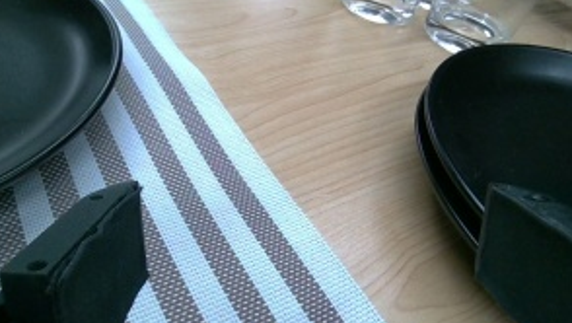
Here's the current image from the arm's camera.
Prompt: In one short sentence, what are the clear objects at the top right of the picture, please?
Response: They look like clear drinking glasses, partly cut off by the top edge.

Prompt: Tell me if the spot at (2, 228) is nearer to the camera than 7 cm.
Response: no

Prompt: At what distance from the camera does the stacked black plates at (563, 123) appear in centimetres? No need to be exact. Digits only.
Response: 25

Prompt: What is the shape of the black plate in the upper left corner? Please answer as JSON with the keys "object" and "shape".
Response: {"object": "black plate", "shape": "round"}

Prompt: Quick one: depth of the spot at (216, 0) in centimetres? No need to be exact. Digits only.
Response: 32

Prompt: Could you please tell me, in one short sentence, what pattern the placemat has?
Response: The placemat has alternating light and brownish-grey stripes.

